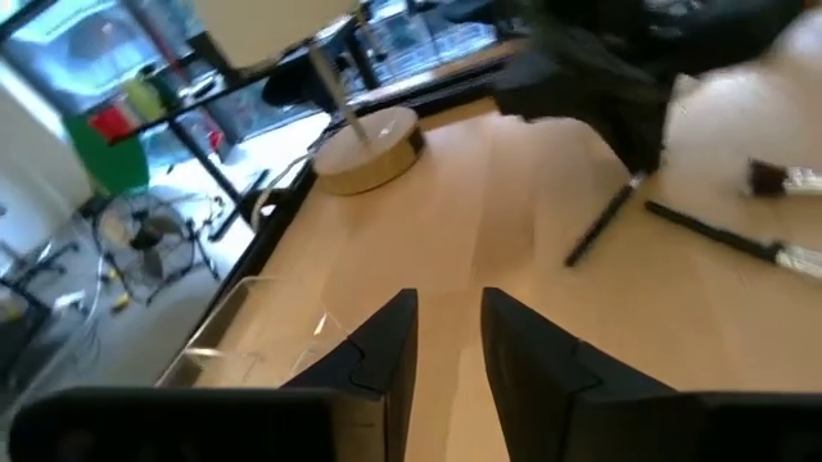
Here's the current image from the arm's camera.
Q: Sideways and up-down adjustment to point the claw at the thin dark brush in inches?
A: 8.0 inches right / 0.2 inches up
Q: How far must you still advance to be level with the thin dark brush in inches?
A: 6.0 inches
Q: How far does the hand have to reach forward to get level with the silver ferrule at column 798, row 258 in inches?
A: 4.0 inches
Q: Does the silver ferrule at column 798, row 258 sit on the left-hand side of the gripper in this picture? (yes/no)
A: no
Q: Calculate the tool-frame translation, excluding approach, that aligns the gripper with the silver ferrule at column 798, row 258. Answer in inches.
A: 7.4 inches right / 1.1 inches down
